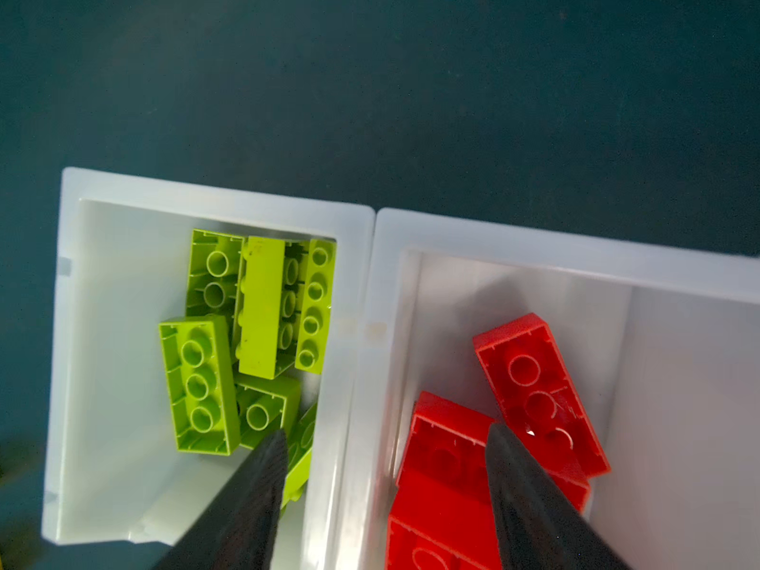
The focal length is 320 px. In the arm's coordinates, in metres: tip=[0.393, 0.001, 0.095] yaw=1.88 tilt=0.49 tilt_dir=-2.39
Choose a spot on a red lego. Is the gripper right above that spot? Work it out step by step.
Red lego: at (516, 350)
Spot straight below the gripper: (374, 434)
Error right in the image ~ 0.052 m
Error up in the image ~ 0.013 m
Image right, in the arm's axes = (cos(yaw), sin(yaw)) = (cos(1.88), sin(1.88)) = (-0.304, 0.953)
Image up, in the arm's axes = (-sin(yaw), cos(yaw)) = (-0.953, -0.304)
Move = error right * image right + error up * image up = 0.052 * (-0.304, 0.953) + 0.013 * (-0.953, -0.304) = (-0.028, 0.046) m
Goal = tip + move = (0.393, 0.001) + (-0.028, 0.046) = (0.365, 0.047) m
Distance to move = sqrt((-0.028)**2 + 0.046**2) = 0.054 m
Lined up (within 0.02 m)? 0.054 >= 0.02, so no
